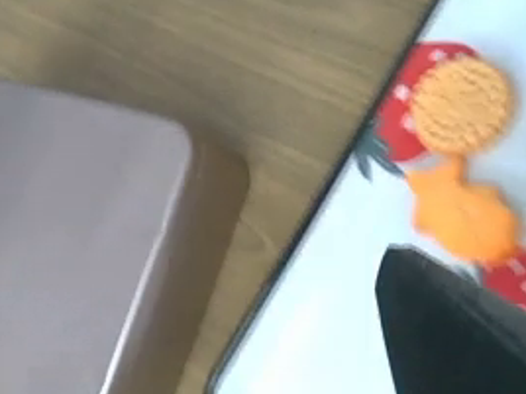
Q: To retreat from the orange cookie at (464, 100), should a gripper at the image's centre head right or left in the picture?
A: left
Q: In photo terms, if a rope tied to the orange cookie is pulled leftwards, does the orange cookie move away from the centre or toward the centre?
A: toward the centre
